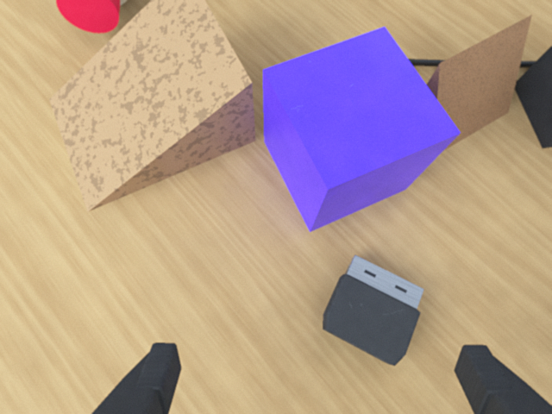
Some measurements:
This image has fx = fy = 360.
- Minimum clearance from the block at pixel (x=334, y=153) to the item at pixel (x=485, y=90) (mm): 20 mm
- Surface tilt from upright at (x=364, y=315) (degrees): 90 degrees
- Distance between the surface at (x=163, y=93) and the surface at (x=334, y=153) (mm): 90 mm
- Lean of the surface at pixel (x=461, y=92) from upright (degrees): 30 degrees
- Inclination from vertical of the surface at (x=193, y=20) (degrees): 63 degrees
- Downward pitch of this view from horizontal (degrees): 70 degrees
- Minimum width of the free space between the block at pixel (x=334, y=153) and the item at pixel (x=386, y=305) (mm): 20 mm
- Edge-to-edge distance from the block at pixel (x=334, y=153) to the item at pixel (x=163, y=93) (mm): 5 mm
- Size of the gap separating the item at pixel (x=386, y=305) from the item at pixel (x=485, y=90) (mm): 71 mm
